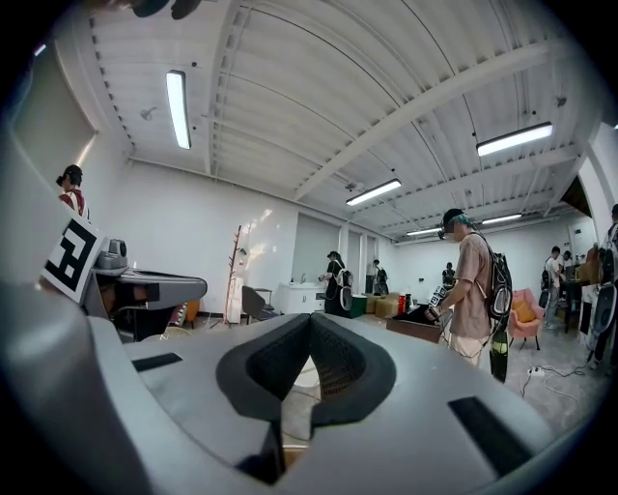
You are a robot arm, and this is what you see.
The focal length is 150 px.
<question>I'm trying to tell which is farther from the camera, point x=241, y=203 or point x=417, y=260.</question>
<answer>point x=417, y=260</answer>
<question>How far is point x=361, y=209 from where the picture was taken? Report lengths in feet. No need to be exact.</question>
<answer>13</answer>
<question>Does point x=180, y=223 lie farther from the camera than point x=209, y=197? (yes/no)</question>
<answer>no</answer>
